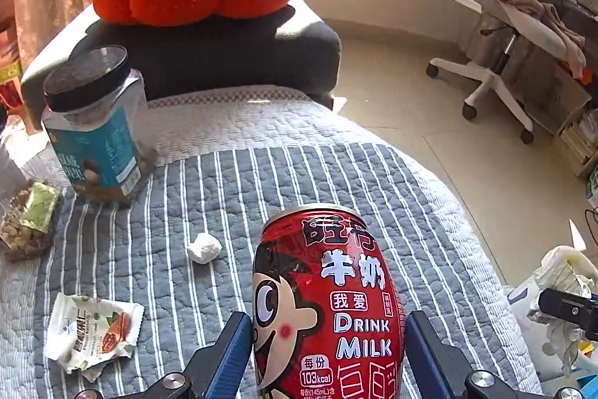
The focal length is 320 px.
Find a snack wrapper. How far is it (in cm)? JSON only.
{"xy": [92, 335], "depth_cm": 21.9}
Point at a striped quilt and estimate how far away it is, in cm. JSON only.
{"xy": [288, 178], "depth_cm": 36.2}
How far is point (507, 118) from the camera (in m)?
1.244
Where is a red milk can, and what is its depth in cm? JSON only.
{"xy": [327, 322], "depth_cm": 9.1}
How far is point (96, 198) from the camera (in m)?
0.283
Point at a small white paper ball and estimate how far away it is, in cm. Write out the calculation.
Position in the image: (204, 247)
Endpoints: (193, 262), (215, 237)
Size in pixels = sqrt((215 - 193)**2 + (262 - 237)**2) = 33 px
Real size ~ 3.1 cm
Distance from the camera = focal length * real size / size in pixels = 320 * 3.1 / 33 = 30.1 cm
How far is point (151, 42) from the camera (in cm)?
33.5
